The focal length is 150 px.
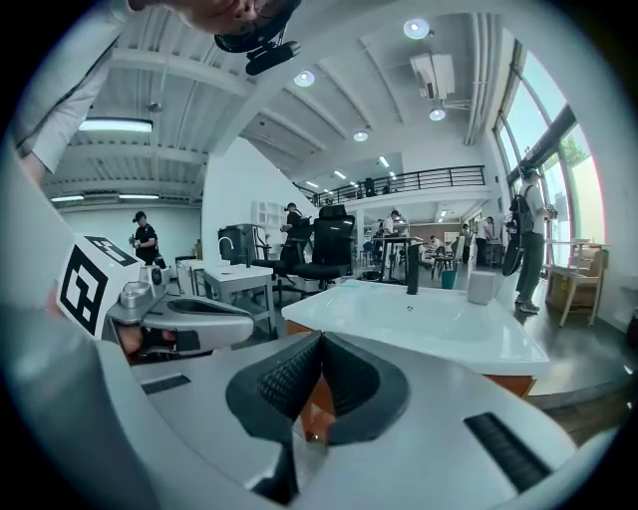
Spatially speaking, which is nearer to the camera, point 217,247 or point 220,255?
point 220,255

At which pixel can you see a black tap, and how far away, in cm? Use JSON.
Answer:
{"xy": [412, 267], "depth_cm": 49.5}

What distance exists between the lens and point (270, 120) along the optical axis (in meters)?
4.916

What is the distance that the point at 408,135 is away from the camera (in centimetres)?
502.5

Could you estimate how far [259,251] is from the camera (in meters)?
2.708

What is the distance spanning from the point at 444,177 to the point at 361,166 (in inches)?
174.43

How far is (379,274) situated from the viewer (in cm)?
268.4

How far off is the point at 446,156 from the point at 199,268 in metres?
8.229

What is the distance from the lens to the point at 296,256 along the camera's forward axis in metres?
1.658

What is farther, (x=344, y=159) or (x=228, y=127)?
(x=344, y=159)

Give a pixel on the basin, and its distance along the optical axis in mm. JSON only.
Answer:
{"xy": [428, 318], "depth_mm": 376}

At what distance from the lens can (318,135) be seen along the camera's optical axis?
6.451 meters

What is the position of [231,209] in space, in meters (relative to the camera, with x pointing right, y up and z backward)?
(-2.097, 1.090, -3.131)

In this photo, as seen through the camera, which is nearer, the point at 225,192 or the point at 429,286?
the point at 429,286

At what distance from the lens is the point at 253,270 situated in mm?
1244

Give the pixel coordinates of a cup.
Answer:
(482, 286)

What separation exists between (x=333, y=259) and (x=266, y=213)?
9.777ft

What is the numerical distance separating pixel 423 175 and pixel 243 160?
647.8 centimetres

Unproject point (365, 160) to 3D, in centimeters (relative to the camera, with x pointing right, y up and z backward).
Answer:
(228.3, 498.3, -691.9)

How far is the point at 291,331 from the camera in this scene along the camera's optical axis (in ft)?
1.371
